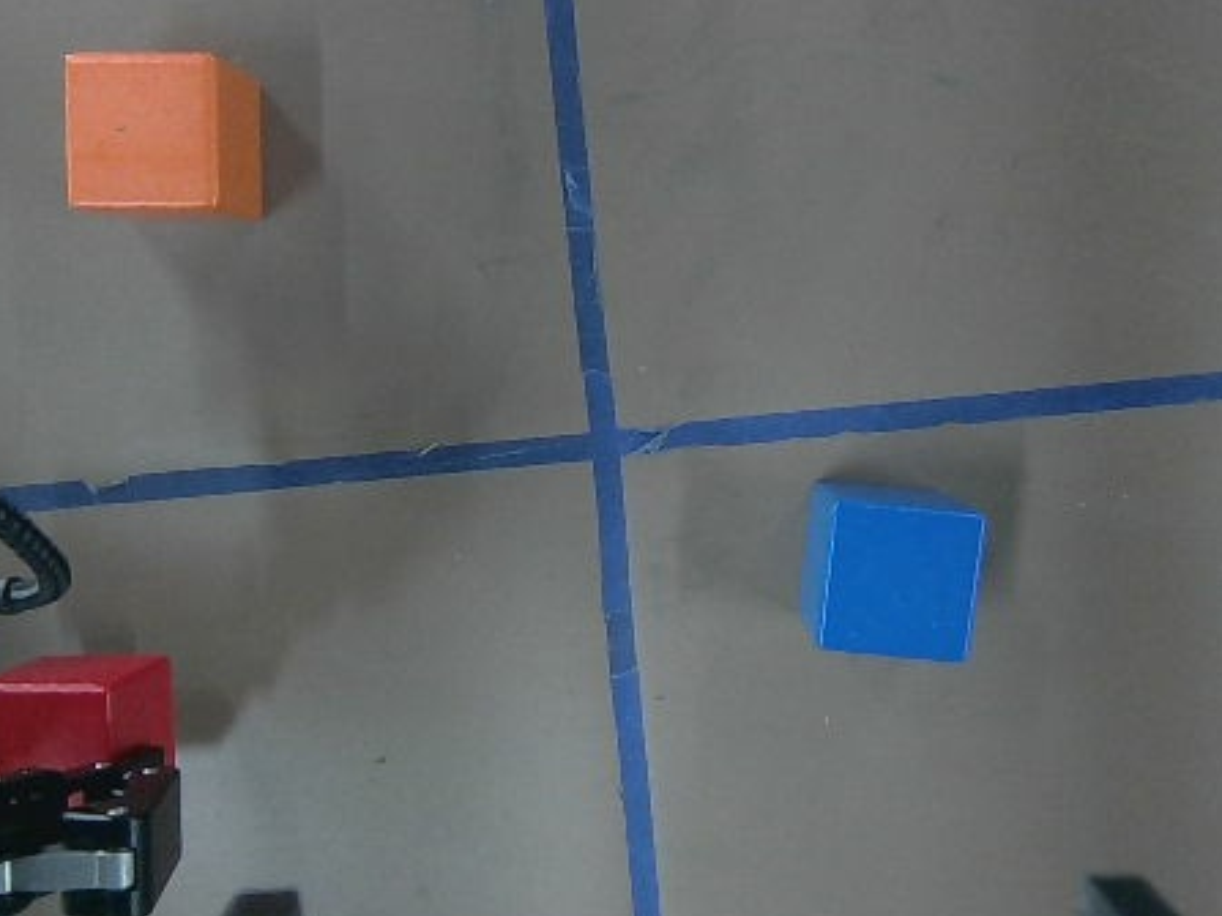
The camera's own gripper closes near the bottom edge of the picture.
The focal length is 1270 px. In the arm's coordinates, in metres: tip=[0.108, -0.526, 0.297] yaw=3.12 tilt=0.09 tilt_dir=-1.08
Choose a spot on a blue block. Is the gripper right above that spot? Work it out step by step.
Blue block: pixel (895, 556)
Going straight down, the gripper lands at: (662, 587)
Gap right in the image ≈ 0.074 m
Gap up in the image ≈ 0.016 m
Image right, in the arm's axes = (cos(yaw), sin(yaw)) = (cos(3.12), sin(3.12)) = (-1.000, 0.022)
Image up, in the arm's axes = (-sin(yaw), cos(yaw)) = (-0.022, -1.000)
Move = gap right × image right + gap up × image up = 0.074 × (-1.000, 0.022) + 0.016 × (-0.022, -1.000) = (-0.074, -0.014) m
Goal = tip + move = (0.108, -0.526) + (-0.074, -0.014) = (0.034, -0.540) m
Distance to move = √((-0.074)² + (-0.014)²) = 0.075 m
Lined up (within 0.02 m)? 0.075 ≥ 0.02, so no
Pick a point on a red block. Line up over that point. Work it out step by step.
Red block: pixel (69, 712)
Going straight down, the gripper lands at: (662, 587)
Gap right in the image ≈ -0.183 m
Gap up in the image ≈ -0.025 m
Image right, in the arm's axes = (cos(yaw), sin(yaw)) = (cos(3.12), sin(3.12)) = (-1.000, 0.022)
Image up, in the arm's axes = (-sin(yaw), cos(yaw)) = (-0.022, -1.000)
Move = gap right × image right + gap up × image up = -0.183 × (-1.000, 0.022) + (-0.025) × (-0.022, -1.000) = (0.184, 0.021) m
Goal = tip + move = (0.108, -0.526) + (0.184, 0.021) = (0.292, -0.505) m
Distance to move = √(0.184² + 0.021²) = 0.185 m
Lined up to begin with (within 0.02 m)? 0.185 ≥ 0.02, so no
